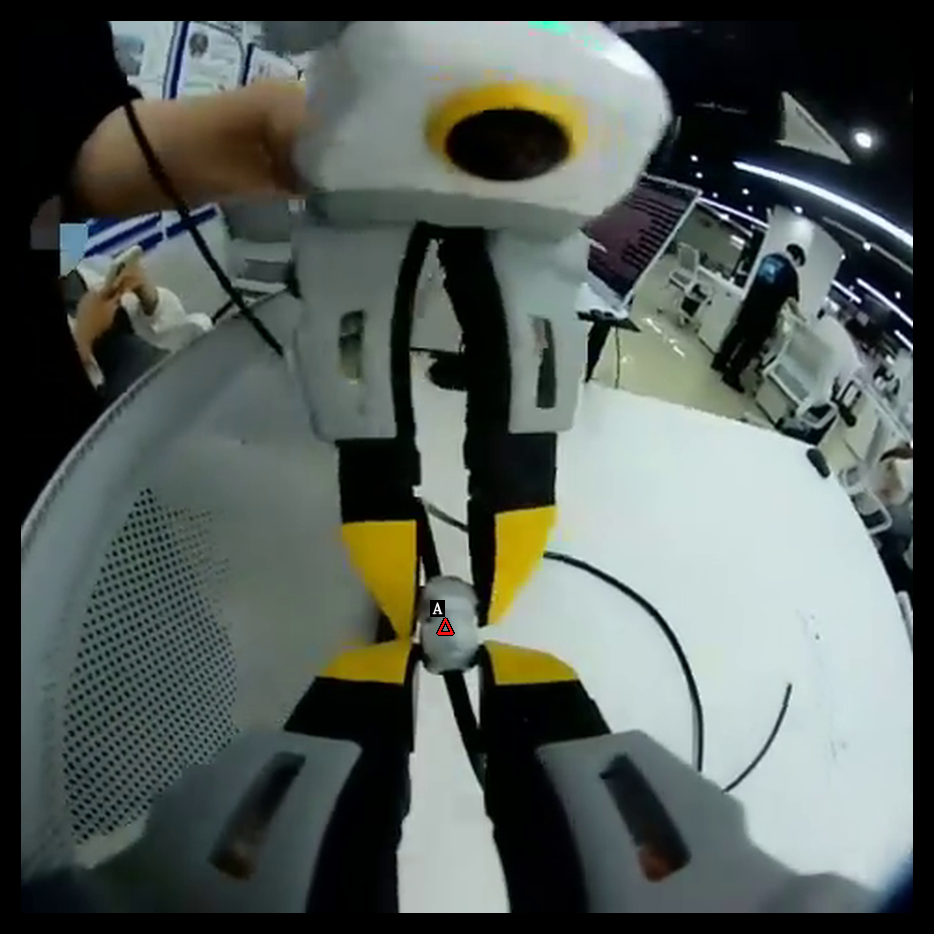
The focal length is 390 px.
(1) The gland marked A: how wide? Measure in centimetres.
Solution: Around 1.8cm, I'd say.
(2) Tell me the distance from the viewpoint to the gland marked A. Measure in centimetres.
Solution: 11.0cm or so.
